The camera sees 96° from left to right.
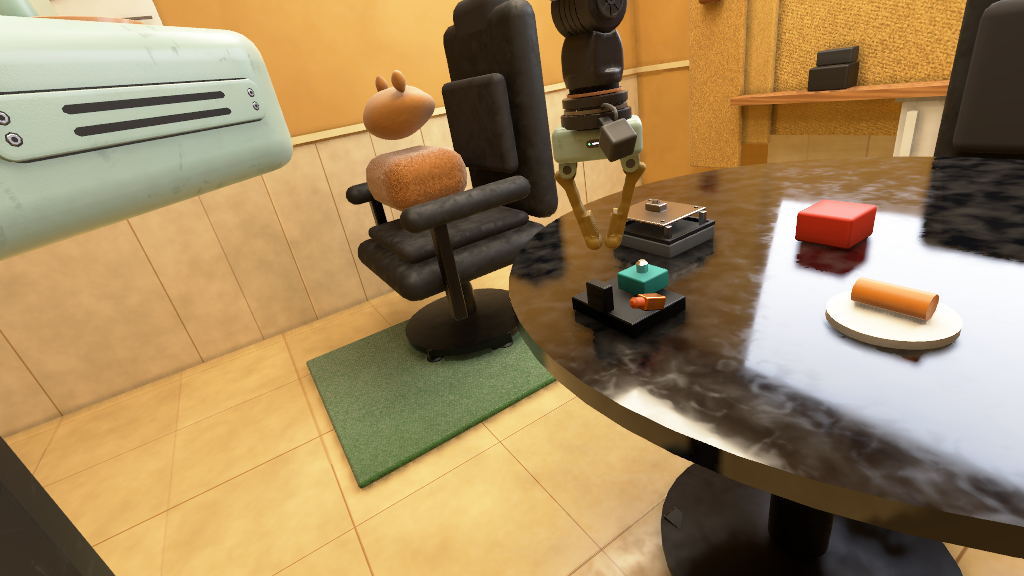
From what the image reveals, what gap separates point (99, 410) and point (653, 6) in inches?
156.86

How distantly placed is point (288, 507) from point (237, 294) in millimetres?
1411

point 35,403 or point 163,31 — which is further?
point 35,403

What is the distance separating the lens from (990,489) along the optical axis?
0.328m

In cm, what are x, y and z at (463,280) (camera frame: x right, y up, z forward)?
(-18.8, 2.9, 177.6)

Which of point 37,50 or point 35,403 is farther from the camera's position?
point 35,403

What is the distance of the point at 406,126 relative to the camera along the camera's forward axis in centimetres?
178.7

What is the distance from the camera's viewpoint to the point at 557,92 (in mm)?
3143

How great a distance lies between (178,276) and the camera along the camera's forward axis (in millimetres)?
2276

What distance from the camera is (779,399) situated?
44.1 cm

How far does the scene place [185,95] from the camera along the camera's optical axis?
21.7 centimetres

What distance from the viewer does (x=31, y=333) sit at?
2.043 metres

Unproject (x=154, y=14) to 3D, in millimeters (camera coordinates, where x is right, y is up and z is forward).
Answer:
(-1532, 1172, 1966)

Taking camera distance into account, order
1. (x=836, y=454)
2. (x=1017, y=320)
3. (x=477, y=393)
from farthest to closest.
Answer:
(x=477, y=393)
(x=1017, y=320)
(x=836, y=454)

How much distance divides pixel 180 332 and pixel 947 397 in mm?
2848

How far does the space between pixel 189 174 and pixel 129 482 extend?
6.757 ft

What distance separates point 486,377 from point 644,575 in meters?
0.935

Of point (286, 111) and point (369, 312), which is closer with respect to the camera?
point (286, 111)

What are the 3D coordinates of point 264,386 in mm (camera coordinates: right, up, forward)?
(-1146, -456, 2123)

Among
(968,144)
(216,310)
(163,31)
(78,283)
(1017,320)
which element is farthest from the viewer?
(216,310)

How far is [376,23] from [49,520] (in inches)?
108.13

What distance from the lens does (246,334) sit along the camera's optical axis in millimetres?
2515

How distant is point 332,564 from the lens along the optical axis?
123.7 cm
